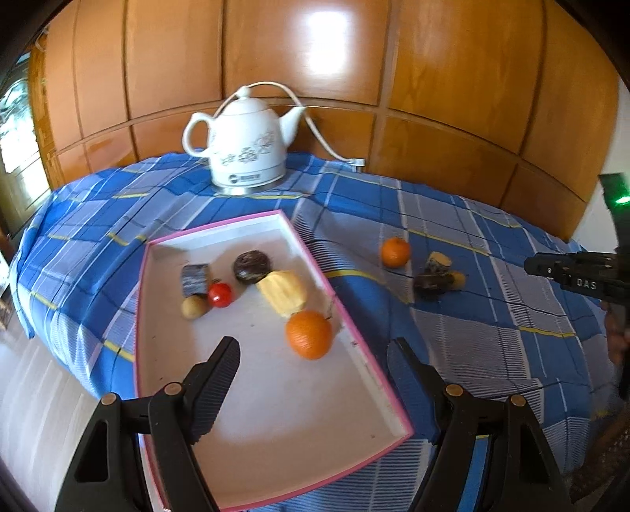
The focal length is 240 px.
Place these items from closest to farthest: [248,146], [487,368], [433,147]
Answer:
[487,368], [248,146], [433,147]

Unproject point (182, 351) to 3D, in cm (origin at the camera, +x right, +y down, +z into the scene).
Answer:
(-12.2, 7.3, 19.6)

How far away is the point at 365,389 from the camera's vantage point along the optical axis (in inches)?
7.30

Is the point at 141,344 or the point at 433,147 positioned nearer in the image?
the point at 141,344

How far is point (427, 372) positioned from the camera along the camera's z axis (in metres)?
0.081

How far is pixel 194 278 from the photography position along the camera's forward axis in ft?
0.721

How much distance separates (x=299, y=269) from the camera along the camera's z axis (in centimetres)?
27.7

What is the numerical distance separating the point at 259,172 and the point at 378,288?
29.5 centimetres

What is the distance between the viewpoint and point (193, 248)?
0.972ft

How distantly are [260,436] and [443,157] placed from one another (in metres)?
0.624

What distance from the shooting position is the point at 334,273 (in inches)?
10.22

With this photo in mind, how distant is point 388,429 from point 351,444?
3.2cm

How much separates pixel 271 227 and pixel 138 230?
0.239m

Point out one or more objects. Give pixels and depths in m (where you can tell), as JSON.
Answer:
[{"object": "red tomato", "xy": [220, 295], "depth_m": 0.223}, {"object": "tan ball", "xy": [193, 306], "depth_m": 0.212}, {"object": "wooden panelled wall", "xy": [452, 71]}, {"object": "pale floor", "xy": [43, 394]}, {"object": "white kettle", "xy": [246, 151], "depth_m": 0.358}, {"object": "dark round fruit", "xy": [252, 267], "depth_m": 0.247}]

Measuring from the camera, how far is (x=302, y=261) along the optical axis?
27.0 centimetres

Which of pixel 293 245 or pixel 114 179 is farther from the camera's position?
pixel 114 179

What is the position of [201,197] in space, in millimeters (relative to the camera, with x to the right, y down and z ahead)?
(-208, -145, 403)

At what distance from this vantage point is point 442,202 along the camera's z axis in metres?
0.459
